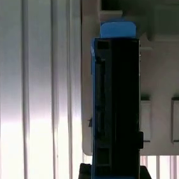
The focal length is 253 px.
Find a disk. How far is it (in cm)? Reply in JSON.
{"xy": [115, 104], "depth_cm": 12.4}
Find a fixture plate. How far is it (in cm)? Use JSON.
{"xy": [169, 21], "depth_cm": 19.5}
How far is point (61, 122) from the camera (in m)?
0.34
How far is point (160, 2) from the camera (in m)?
0.34
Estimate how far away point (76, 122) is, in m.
0.34
